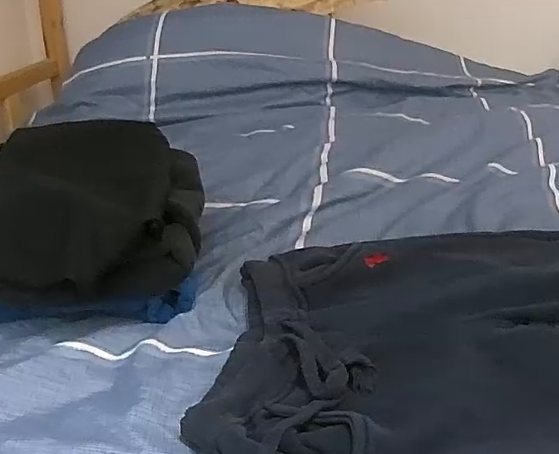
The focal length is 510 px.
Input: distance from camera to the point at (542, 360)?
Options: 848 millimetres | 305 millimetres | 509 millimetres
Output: 305 millimetres
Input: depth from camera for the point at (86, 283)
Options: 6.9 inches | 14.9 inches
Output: 14.9 inches
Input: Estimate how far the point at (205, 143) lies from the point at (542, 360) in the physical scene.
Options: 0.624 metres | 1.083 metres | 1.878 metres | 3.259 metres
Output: 0.624 metres
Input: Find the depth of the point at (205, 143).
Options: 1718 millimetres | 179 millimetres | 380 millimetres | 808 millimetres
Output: 808 millimetres
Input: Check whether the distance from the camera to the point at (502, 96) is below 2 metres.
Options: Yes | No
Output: Yes
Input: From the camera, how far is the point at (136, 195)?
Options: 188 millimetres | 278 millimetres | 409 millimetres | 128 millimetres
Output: 409 millimetres
